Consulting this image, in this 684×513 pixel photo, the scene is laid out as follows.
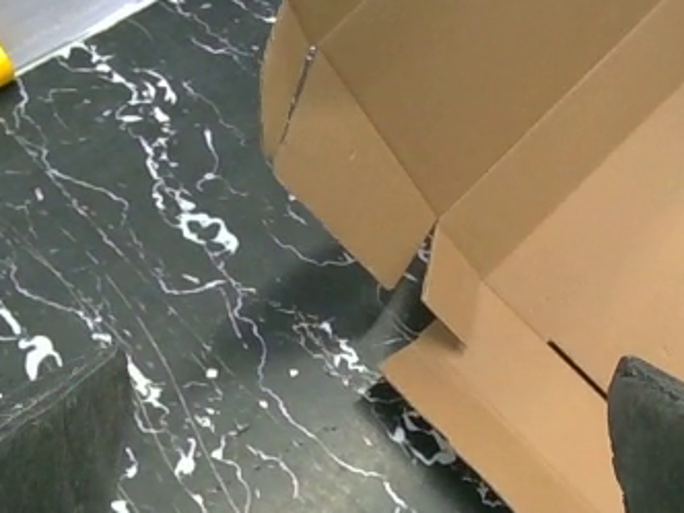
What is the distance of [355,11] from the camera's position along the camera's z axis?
1.140 ft

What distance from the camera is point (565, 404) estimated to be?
500 millimetres

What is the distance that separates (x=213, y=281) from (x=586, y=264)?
24.1 centimetres

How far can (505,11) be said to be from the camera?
41.2 cm

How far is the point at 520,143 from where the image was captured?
0.50 m

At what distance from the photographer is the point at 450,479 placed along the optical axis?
47.3cm

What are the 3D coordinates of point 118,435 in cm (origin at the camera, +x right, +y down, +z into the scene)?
(-4.0, 3.2, 14.5)

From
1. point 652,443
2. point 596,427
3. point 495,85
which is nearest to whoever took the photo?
point 652,443

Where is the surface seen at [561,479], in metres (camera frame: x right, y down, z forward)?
(0.132, 0.134, 0.477)

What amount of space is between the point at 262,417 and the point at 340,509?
2.77 inches

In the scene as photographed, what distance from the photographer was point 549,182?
52.1 cm

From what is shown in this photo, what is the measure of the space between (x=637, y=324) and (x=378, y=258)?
0.18m

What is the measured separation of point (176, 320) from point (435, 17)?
240mm

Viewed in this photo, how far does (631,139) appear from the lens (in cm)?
53.0

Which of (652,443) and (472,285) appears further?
(472,285)

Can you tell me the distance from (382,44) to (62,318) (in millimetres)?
257

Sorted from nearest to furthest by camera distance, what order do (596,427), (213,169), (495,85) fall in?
(495,85) < (596,427) < (213,169)

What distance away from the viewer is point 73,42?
592mm

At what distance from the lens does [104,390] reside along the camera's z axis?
136 millimetres

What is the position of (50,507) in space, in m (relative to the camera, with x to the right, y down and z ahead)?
(-0.041, 0.036, 0.115)

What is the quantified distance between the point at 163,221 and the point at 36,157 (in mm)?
97

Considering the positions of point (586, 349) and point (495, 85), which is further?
point (586, 349)

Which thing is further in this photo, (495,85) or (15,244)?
(15,244)
